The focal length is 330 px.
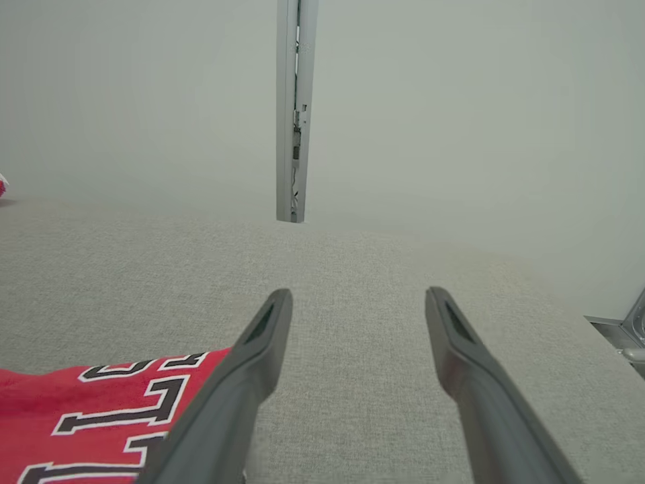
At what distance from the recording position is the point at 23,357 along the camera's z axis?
9.29 inches

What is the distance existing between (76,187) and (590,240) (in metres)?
1.28

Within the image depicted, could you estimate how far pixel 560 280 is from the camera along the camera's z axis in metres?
0.84

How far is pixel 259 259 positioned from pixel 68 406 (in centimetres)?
22.1

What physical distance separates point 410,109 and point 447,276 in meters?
0.46

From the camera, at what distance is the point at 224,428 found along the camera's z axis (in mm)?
63

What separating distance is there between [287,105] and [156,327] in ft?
1.94

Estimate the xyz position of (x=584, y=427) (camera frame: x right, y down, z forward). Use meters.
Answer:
(0.198, 0.140, 0.220)

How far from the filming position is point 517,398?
0.203 feet

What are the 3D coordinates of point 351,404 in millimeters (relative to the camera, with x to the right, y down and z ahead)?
(19, 113, 221)

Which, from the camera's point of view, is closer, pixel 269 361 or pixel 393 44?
pixel 269 361

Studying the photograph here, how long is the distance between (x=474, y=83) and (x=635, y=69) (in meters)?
0.34

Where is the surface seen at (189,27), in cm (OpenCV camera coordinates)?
(-25.7, -41.3, 68.9)

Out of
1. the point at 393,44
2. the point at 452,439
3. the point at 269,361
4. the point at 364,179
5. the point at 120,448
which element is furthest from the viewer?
the point at 364,179

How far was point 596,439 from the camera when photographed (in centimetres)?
21.2

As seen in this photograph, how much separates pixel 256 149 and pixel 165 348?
59.8cm

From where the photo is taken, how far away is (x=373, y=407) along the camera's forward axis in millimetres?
221

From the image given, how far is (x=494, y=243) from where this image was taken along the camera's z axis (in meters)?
0.82

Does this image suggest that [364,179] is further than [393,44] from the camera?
Yes

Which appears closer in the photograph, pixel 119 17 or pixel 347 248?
pixel 347 248

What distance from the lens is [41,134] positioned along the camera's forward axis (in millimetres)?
794

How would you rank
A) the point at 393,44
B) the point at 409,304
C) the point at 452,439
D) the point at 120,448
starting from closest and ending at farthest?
the point at 120,448, the point at 452,439, the point at 409,304, the point at 393,44

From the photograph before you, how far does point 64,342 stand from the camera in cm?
25.0
